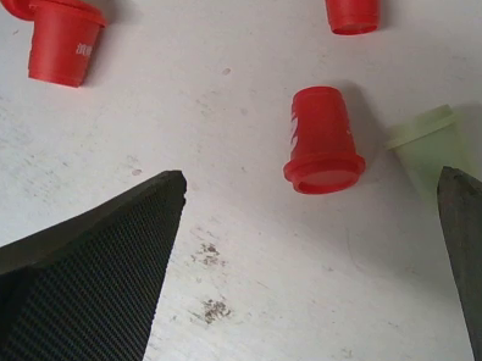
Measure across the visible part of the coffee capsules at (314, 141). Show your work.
True span ≈ 4.8 cm
Endpoints: (298, 92), (332, 191)
Span in pixels = sqrt((332 - 298)^2 + (191 - 92)^2) = 105 px
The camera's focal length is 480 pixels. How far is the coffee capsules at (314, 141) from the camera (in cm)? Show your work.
Depth = focal length * true span / span in pixels = 480 * 4.8 / 105 = 21.9 cm
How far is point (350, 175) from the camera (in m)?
0.209
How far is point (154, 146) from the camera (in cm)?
24.3
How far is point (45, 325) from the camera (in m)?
0.076
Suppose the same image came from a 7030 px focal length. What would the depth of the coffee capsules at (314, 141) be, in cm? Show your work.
Depth = focal length * true span / span in pixels = 7030 * 4.8 / 105 = 321.4 cm
